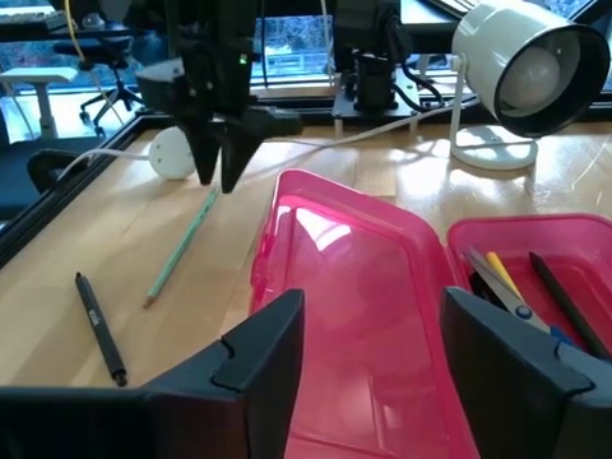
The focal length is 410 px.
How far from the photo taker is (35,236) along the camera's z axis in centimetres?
45.1

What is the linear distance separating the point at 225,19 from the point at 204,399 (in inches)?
14.44

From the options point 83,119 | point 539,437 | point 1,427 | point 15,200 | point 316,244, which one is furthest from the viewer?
point 83,119

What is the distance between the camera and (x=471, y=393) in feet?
0.279

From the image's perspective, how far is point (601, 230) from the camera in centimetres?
32.9

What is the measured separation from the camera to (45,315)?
0.354m

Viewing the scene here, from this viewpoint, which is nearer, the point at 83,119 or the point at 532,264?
the point at 532,264

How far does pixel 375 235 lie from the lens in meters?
0.338

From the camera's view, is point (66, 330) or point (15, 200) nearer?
point (66, 330)

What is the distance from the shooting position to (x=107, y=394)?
0.118ft

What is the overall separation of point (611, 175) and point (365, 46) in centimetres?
33.5

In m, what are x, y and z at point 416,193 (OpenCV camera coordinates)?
(0.123, -0.040, 0.457)

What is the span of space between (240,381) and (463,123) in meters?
0.601

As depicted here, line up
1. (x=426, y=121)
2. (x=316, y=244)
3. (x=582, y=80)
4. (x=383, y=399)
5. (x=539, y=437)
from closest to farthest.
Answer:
(x=539, y=437), (x=383, y=399), (x=316, y=244), (x=582, y=80), (x=426, y=121)

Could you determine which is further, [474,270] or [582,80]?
[582,80]

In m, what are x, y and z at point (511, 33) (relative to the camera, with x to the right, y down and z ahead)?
(0.200, -0.190, 0.392)

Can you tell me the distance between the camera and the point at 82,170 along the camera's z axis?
0.543m

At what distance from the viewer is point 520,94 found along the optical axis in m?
0.421

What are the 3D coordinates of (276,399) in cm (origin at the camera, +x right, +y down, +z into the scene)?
(-0.6, 3.2, 7.7)

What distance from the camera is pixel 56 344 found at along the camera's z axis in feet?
1.074

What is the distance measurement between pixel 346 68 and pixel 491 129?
0.785ft

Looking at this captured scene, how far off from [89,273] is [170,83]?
0.628 ft

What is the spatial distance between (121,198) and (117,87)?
125.31 inches
